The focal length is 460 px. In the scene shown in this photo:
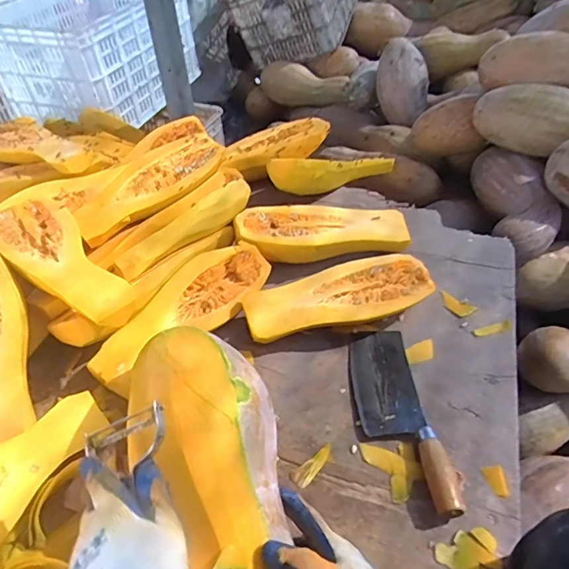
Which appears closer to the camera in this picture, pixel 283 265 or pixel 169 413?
pixel 169 413

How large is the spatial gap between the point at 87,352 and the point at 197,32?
5.261 ft

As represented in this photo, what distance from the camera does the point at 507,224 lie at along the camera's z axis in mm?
862

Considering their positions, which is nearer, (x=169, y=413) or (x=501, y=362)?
(x=169, y=413)

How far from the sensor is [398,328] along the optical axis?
0.711 m

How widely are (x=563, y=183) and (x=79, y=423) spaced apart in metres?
0.906

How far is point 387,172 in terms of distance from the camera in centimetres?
110.8

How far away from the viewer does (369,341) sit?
2.278ft

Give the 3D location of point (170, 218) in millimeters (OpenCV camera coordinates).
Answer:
(-189, -110, 754)

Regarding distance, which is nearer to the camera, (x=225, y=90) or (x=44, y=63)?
(x=44, y=63)

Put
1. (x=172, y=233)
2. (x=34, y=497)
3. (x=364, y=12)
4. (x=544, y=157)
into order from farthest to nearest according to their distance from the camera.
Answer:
(x=364, y=12), (x=544, y=157), (x=172, y=233), (x=34, y=497)

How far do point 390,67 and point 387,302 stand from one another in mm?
1027

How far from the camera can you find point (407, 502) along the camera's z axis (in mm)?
531

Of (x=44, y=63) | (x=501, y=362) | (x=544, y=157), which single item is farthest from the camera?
(x=44, y=63)

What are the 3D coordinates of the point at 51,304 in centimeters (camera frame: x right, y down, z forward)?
(-33.6, 2.9, 65.7)

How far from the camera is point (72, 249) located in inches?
25.94

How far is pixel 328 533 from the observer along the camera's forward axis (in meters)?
0.427

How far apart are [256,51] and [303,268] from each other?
1.398 meters

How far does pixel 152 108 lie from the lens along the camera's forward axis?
1388mm

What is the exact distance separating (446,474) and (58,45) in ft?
4.058

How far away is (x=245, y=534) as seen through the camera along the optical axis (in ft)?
1.318

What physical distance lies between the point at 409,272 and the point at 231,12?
59.80 inches

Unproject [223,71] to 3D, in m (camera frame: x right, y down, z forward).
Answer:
(-0.253, -0.878, 1.885)
